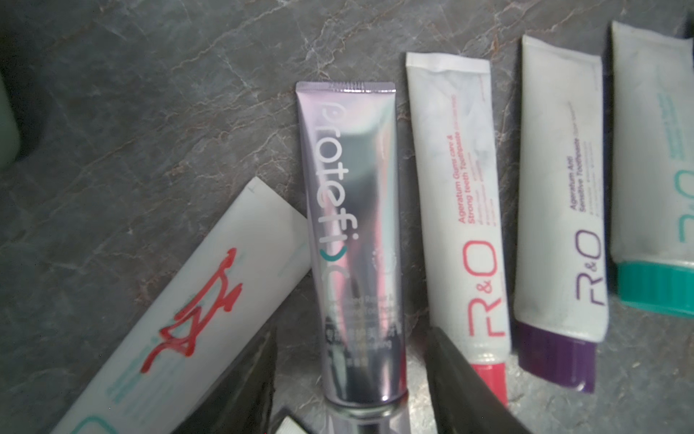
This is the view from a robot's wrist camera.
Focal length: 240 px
Sweeping your eyes across the image from right to left, which do you reach first, the silver tube at (353, 225) or the marked tube at (210, 285)?
a) the silver tube b) the marked tube

a

From the camera's view, which of the two is not the leftmost: the marked tube at (210, 285) or the silver tube at (353, 225)?
a) the silver tube b) the marked tube

a

